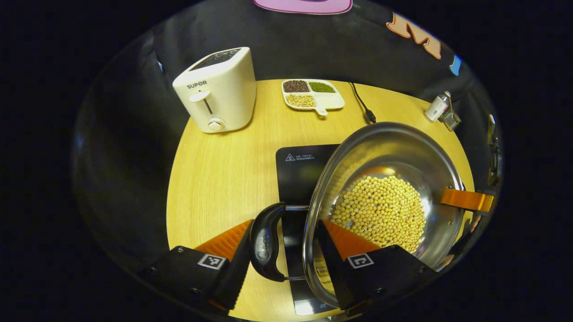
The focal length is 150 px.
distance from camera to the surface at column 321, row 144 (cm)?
27.1 centimeters

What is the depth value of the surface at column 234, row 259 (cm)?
7.2 centimeters

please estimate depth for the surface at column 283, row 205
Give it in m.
0.138 meters

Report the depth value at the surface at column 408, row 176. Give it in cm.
18.5 centimeters

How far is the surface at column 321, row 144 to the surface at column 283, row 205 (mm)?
174 millimeters

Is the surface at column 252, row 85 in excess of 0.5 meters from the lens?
no

